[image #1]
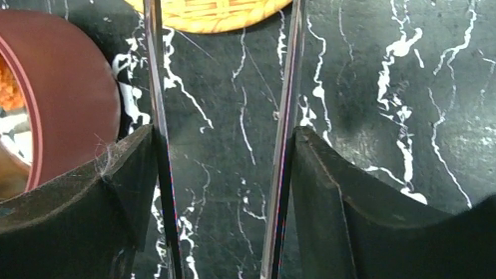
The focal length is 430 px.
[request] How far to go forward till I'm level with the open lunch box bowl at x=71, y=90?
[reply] Around 3.3 inches.
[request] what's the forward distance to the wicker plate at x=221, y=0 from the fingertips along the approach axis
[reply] Around 5.3 inches.
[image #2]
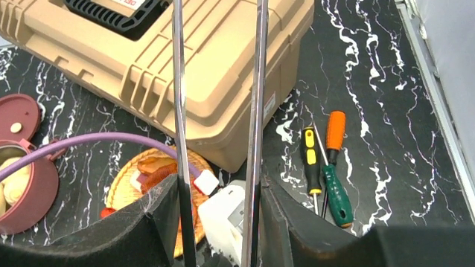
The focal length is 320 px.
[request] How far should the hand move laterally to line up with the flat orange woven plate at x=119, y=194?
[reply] 6.8 inches to the left.
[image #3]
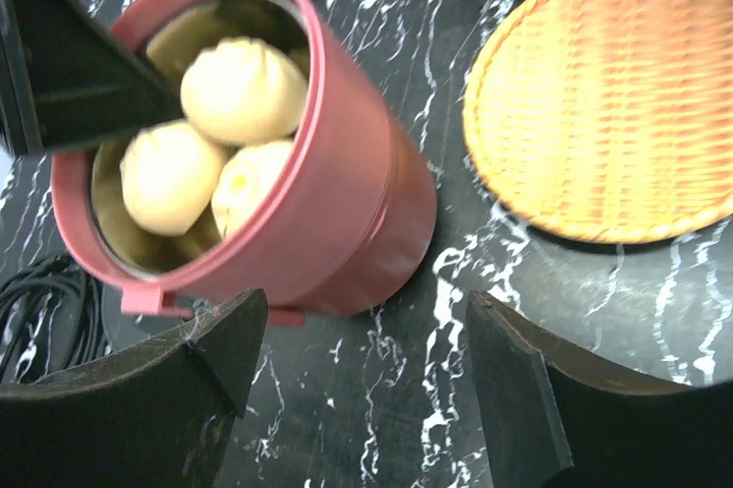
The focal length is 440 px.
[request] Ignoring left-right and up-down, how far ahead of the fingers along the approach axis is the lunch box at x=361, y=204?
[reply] Around 2.2 inches.
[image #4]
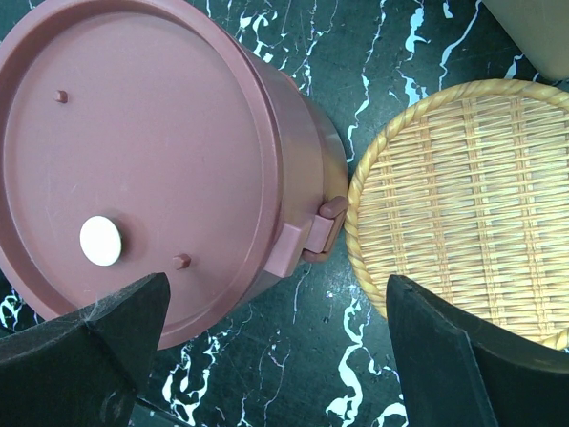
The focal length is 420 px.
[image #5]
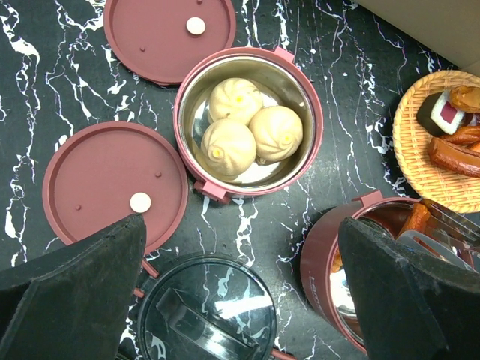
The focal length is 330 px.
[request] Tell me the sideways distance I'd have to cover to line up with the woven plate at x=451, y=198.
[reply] 9.9 inches to the right.
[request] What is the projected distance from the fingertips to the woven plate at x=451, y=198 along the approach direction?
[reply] Around 6.0 inches.
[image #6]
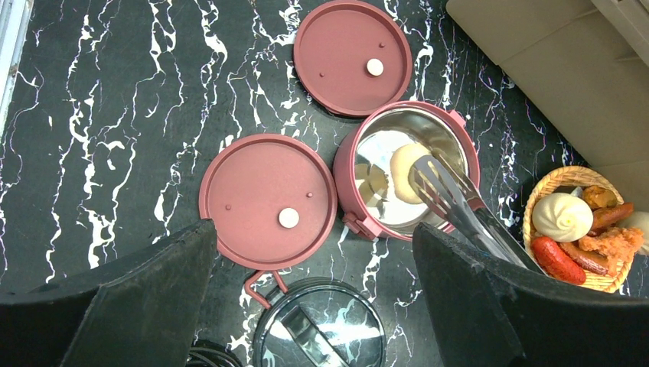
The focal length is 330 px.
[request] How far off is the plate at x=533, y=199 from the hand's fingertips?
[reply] Around 15.0 inches.
